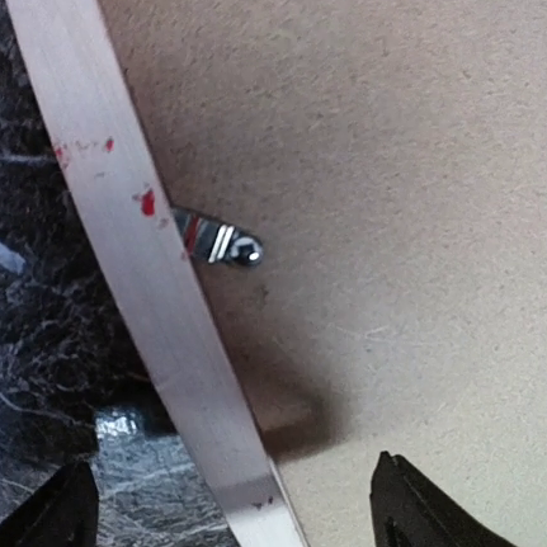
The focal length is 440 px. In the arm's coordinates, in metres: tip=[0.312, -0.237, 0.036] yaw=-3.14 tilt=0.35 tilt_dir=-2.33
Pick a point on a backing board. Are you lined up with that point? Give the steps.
Backing board: pixel (425, 177)
Going straight down, the gripper lands at: (234, 481)
Offset right in the image ≈ 0.057 m
Offset up in the image ≈ 0.071 m
Image right, in the arm's axes = (cos(yaw), sin(yaw)) = (cos(-3.14), sin(-3.14)) = (-1.000, -0.002)
Image up, in the arm's axes = (-sin(yaw), cos(yaw)) = (0.002, -1.000)
Move = offset right · image right + offset up · image up = 0.057 · (-1.000, -0.002) + 0.071 · (0.002, -1.000) = (-0.057, -0.071) m
New position = tip + move = (0.312, -0.237) + (-0.057, -0.071) = (0.255, -0.308) m
Distance to move = √((-0.057)² + (-0.071)²) = 0.091 m
Lined up (within 0.02 m)? 0.091 ≥ 0.02, so no
